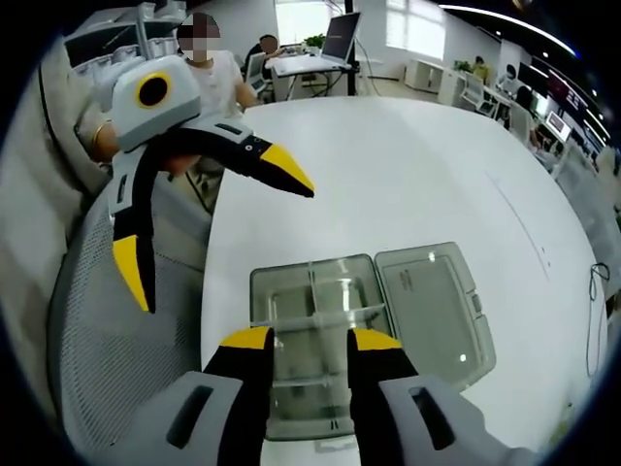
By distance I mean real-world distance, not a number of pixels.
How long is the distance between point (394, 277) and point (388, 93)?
3.782 m

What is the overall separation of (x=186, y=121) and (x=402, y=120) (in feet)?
1.766

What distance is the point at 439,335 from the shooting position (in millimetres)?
156

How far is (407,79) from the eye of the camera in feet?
10.241

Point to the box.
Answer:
(292, 292)

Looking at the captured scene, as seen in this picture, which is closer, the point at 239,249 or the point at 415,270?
the point at 415,270

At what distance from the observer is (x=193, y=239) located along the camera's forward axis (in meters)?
0.283

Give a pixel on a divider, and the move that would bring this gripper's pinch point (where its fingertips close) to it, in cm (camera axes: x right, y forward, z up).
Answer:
(320, 316), offset (0.5, 7.2, -1.8)

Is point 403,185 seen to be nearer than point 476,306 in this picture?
No

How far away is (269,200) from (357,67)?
30.58 inches

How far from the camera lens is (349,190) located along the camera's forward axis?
306mm

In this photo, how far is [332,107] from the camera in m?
0.523

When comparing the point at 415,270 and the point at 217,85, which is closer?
the point at 415,270

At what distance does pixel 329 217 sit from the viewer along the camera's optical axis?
279 mm

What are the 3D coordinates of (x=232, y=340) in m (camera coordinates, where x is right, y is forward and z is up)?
(-0.039, 0.087, -0.051)

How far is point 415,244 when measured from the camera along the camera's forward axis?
245 mm

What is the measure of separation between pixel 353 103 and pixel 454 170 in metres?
0.391

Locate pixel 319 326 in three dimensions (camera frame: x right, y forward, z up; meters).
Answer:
(0.009, 0.197, -0.092)

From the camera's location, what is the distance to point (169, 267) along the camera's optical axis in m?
0.254
